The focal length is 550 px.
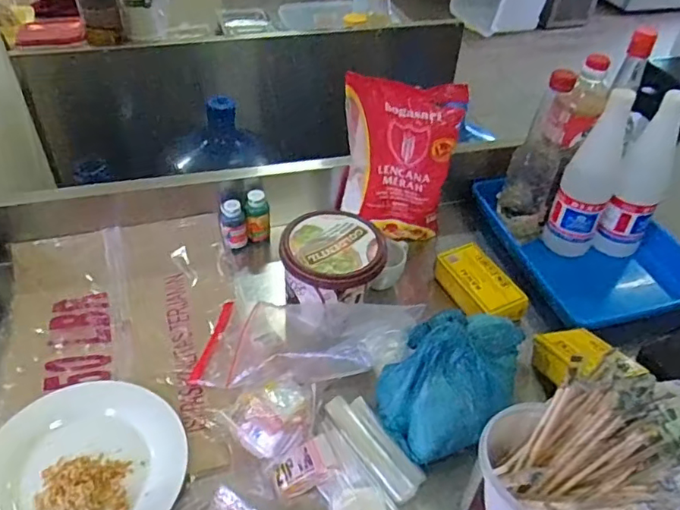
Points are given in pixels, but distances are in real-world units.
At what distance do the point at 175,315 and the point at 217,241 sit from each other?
0.13 metres

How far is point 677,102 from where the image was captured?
0.69 meters

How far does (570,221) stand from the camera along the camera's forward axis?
799 millimetres

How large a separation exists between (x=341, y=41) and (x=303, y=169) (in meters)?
0.34

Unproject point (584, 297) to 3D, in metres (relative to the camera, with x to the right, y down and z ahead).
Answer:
(0.385, 0.067, 0.871)

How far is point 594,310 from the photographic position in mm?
866

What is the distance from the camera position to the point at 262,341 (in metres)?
0.66

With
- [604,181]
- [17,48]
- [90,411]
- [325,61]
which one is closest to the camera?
[90,411]

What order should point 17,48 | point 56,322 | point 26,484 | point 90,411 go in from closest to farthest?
1. point 26,484
2. point 90,411
3. point 56,322
4. point 17,48

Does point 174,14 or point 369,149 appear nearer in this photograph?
point 369,149

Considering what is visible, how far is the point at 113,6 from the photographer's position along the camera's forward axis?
3.567ft

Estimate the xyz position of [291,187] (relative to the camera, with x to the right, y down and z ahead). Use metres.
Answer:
(-0.106, -0.147, 1.201)

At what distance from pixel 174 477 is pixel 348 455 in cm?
17.6

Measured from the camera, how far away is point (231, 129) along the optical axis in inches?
43.34

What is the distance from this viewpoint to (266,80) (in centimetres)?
138.4

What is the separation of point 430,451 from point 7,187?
0.77 meters

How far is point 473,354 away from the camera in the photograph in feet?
1.85

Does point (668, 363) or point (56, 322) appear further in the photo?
point (668, 363)

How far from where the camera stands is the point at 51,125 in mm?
1206

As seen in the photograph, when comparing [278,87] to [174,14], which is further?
[174,14]

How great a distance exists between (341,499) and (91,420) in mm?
277

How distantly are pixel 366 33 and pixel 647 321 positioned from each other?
85.2cm

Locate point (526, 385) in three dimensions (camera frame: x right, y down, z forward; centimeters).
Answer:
(21.8, 15.3, 64.8)
